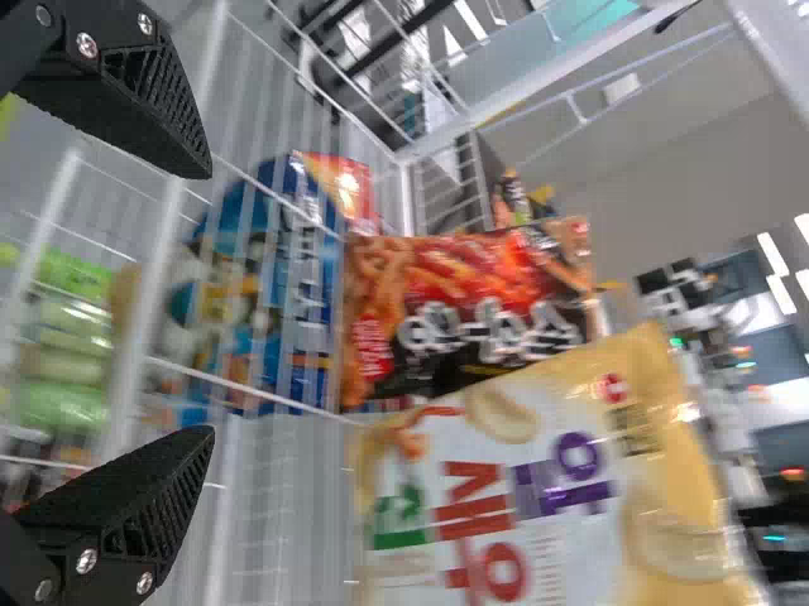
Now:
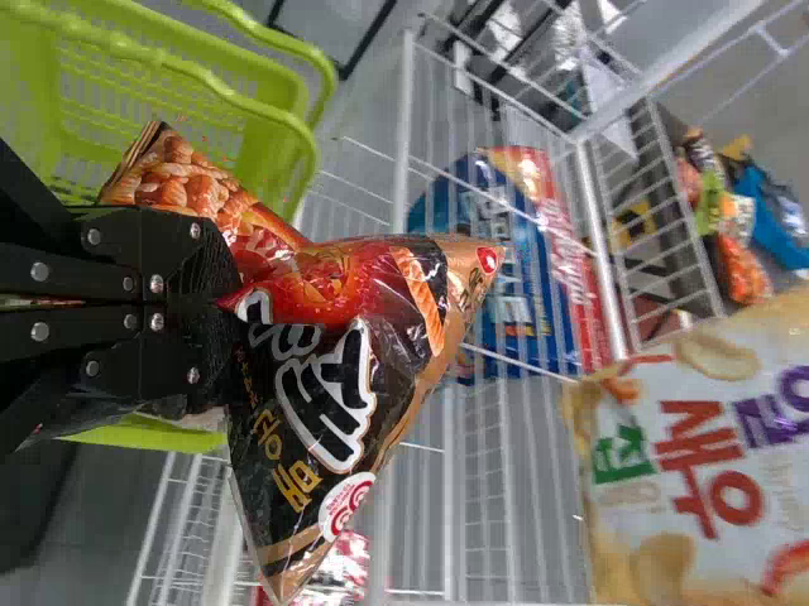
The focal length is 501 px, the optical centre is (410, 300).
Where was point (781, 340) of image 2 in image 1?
[561, 403]
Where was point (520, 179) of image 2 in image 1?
[335, 193]
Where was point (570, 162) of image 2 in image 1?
[392, 183]
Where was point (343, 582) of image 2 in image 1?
out of view
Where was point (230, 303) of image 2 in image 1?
out of view
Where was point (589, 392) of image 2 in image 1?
[377, 440]
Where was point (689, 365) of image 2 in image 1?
[475, 422]
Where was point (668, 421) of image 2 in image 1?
[449, 483]
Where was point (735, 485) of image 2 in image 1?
[503, 558]
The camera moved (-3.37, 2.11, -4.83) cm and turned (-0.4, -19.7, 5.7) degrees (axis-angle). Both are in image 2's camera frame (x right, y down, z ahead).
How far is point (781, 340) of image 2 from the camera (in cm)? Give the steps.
Same point in image 1: (561, 403)
Lens distortion: small
Corrected for the turn = (561, 403) rotated by (0.4, 19.7, -5.7) degrees = (792, 391)
Shift in y = 391 - 340 = 51 px
Pixels from centre = 391 - 300 = 91 px
Depth = (focal length · move down - pixels from centre · move ahead) / shift = (501 · 2.11 - 91 · (-4.83)) / 51 = (1057.11 - (-439.53)) / 51 = 1496.64 / 51 = 29.3 cm
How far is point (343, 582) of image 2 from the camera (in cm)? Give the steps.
Same point in image 1: out of view, so can't triangulate
Depth by eye ≈ 56.6 cm
